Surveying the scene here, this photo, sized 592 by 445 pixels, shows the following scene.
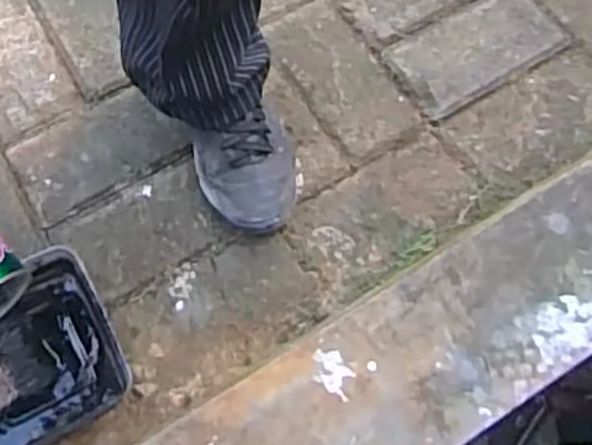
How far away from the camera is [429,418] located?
2.159 ft

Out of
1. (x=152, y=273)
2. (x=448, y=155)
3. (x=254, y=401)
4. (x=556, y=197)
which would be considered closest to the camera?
(x=254, y=401)

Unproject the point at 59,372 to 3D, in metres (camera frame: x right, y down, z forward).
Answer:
(-0.225, 0.142, 0.771)

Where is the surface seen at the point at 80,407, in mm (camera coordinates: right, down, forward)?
(-202, 172, 765)

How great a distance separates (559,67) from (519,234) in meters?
0.335

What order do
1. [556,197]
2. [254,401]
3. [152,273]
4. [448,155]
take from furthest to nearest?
[448,155] → [152,273] → [556,197] → [254,401]

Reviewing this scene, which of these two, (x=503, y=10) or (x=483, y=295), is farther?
(x=503, y=10)

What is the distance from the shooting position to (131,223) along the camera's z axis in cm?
84.4

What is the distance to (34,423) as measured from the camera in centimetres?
75.9

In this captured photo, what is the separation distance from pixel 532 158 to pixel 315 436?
433 mm

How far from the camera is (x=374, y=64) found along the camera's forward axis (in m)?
0.946

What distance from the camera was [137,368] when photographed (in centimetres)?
80.0

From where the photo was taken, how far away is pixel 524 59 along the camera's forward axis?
0.964 metres

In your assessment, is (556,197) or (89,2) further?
(89,2)

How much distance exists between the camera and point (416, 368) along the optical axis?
669 mm

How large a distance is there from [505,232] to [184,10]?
329 mm

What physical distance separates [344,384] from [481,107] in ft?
1.365

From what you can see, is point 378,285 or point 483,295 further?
point 378,285

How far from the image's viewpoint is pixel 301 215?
0.872 meters

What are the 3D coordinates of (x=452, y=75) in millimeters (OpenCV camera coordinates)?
(179, -170, 943)

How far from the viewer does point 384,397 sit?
659 mm

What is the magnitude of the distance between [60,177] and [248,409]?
35.5 cm

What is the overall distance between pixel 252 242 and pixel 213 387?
148 mm
